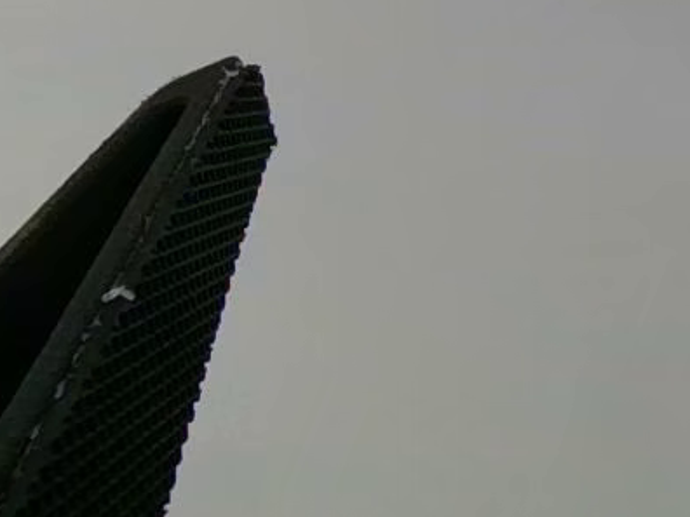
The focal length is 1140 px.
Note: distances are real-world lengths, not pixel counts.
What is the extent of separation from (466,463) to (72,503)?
0.170 metres

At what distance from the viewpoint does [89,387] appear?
0.301 ft

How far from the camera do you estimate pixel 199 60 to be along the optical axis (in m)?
0.366

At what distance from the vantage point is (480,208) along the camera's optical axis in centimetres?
30.7

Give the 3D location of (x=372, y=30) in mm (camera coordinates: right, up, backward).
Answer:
(9, 74, -370)

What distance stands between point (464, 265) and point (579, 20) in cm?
11.7

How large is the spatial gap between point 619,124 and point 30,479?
0.874 ft

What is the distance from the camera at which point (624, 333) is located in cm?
27.1

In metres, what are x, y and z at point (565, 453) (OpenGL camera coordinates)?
(0.048, -0.043, -0.250)

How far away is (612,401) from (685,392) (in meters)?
0.017

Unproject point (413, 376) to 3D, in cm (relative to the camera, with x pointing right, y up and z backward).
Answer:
(1.7, -2.7, -27.0)

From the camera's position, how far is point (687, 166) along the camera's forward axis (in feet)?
1.016

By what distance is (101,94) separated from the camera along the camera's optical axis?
0.357 meters

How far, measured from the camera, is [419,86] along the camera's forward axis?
13.66 inches

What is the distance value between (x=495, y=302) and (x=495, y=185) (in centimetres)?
4.3

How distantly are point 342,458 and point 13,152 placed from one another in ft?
0.471

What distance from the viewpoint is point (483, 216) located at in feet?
0.996

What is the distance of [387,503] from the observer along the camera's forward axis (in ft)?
0.811
